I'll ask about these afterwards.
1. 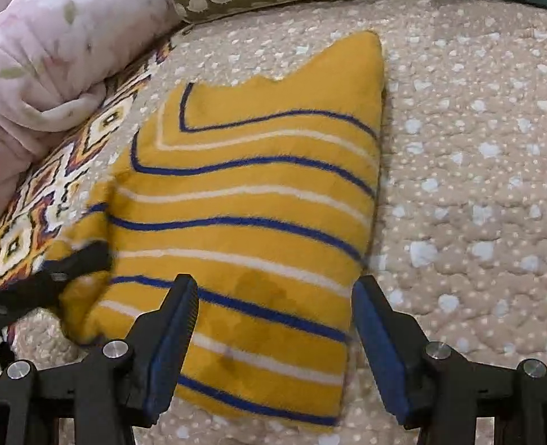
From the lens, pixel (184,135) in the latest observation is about 25.2 centimeters away.
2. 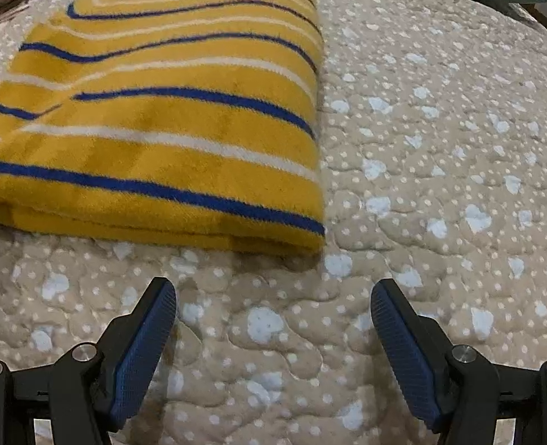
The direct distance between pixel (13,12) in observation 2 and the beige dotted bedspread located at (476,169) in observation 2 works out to 67.1 centimeters.
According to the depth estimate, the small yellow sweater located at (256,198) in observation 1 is 19.2 centimeters from the camera.
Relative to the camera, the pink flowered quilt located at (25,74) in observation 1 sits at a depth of 37.0 centimeters.
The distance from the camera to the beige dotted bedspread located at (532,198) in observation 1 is 18.3 centimeters.
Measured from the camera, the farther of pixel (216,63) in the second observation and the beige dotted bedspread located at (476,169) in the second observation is the beige dotted bedspread located at (476,169) in the second observation.
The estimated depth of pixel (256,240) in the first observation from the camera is 17.8 centimeters.
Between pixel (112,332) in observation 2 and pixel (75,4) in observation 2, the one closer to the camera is pixel (112,332) in observation 2.
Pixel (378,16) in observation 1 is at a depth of 36.6 centimeters.
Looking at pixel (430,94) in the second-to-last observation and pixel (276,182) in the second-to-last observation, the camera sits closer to pixel (276,182) in the second-to-last observation.
